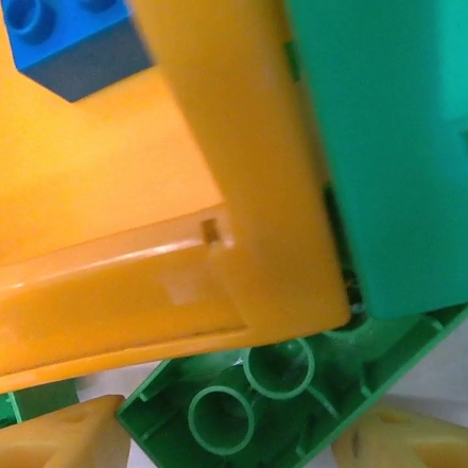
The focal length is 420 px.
**If you cut the picture in two and binned the half without the blue brick located at [70, 42], which half, right or left, did you bin?**
right

**If a tool sweeps the upturned green brick located at [212, 423] rightward in the camera image, does the upturned green brick located at [212, 423] get closer to the blue brick located at [70, 42]?**
no

